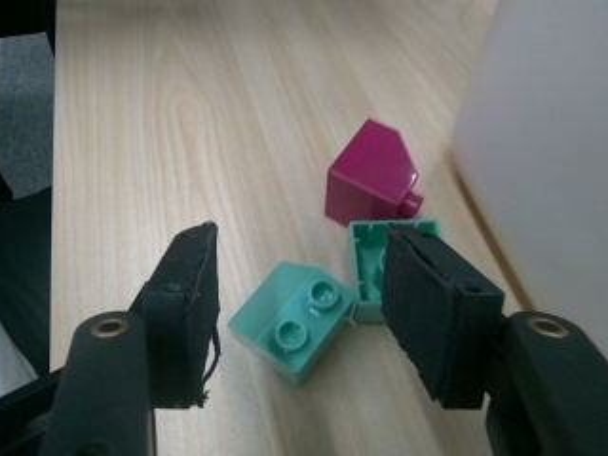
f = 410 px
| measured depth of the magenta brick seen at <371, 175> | 15.3 cm. |
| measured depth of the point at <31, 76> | 114.7 cm. |
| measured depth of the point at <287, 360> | 12.3 cm. |
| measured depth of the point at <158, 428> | 13.8 cm. |
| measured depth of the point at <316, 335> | 12.7 cm. |
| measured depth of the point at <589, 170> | 11.1 cm. |
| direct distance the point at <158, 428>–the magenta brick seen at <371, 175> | 11.7 cm. |
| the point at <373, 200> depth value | 15.2 cm. |
